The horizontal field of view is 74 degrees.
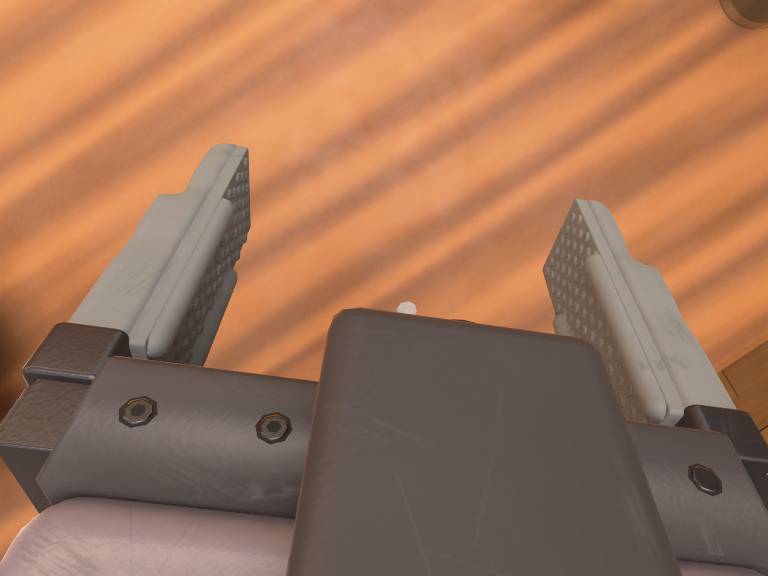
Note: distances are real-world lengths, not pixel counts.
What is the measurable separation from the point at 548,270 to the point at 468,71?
0.789 ft

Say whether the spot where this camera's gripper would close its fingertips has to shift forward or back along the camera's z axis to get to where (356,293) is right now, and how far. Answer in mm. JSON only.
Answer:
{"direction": "forward", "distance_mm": 216}

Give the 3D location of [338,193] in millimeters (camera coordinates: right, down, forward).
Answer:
(-32, -67, 361)

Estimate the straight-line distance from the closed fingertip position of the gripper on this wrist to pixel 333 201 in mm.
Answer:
214

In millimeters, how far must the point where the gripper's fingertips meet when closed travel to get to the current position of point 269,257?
227

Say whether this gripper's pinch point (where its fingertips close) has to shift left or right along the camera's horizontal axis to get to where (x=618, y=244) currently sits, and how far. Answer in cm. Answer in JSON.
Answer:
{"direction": "right", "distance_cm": 5.5}

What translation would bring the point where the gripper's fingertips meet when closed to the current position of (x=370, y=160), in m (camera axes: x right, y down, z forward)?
(-0.016, -0.067, 0.203)

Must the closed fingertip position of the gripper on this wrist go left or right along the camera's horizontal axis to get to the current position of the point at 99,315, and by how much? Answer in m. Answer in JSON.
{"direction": "left", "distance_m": 0.057}

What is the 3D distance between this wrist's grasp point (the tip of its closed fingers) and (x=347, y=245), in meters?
0.213

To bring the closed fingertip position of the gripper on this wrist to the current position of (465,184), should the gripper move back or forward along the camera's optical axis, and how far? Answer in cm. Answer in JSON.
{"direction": "forward", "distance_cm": 20.8}

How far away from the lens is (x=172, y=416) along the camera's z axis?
67 mm

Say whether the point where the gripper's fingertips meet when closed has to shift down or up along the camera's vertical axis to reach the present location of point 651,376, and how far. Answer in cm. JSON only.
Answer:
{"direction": "down", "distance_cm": 4.1}

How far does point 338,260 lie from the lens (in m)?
0.368

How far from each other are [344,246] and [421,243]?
5.6cm

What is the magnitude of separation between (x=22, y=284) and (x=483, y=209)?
0.331m

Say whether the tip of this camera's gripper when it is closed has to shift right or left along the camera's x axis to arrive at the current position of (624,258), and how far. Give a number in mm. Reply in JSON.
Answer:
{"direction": "right", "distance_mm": 54}

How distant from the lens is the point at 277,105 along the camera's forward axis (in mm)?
351

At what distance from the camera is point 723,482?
2.86 inches

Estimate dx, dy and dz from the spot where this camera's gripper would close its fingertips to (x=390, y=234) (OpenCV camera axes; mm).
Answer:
(-2, -15, 211)

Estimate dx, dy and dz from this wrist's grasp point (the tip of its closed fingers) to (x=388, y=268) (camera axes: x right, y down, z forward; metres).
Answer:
(-0.004, 0.009, 0.214)
